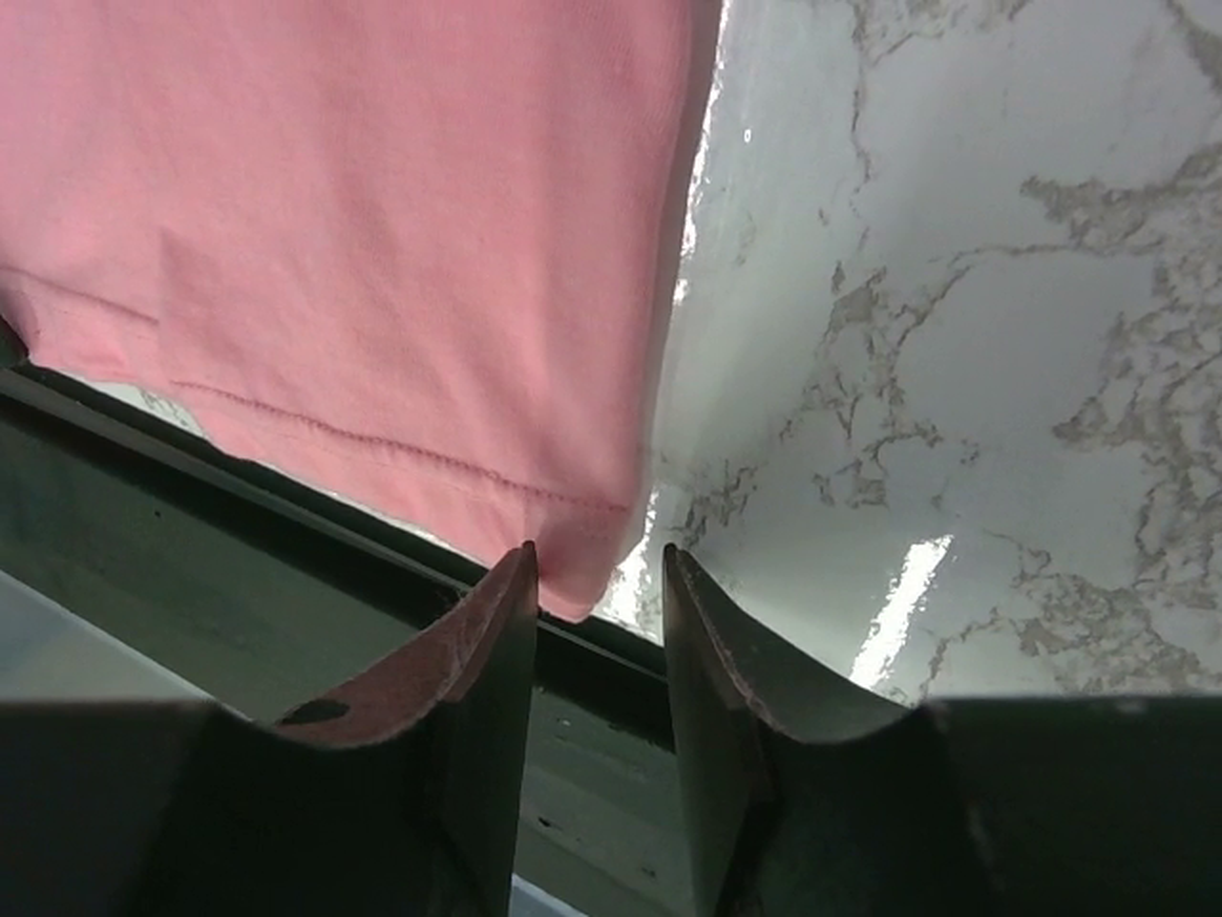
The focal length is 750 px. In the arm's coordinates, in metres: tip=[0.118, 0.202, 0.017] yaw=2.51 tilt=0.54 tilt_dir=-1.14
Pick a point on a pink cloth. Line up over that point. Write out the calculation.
Pink cloth: at (367, 228)
Spot straight below the gripper: (603, 557)
Error right in the image ≈ -0.048 m
Error up in the image ≈ 0.059 m
Image right, in the arm's axes = (cos(yaw), sin(yaw)) = (cos(2.51), sin(2.51)) = (-0.807, 0.590)
Image up, in the arm's axes = (-sin(yaw), cos(yaw)) = (-0.590, -0.807)
Move = error right × image right + error up × image up = -0.048 × (-0.807, 0.590) + 0.059 × (-0.590, -0.807) = (0.004, -0.076) m
Goal = tip + move = (0.118, 0.202) + (0.004, -0.076) = (0.122, 0.126) m
Length of the move = √(0.004² + (-0.076)²) = 0.076 m
Already lined up (within 0.02 m)? 0.076 ≥ 0.02, so no
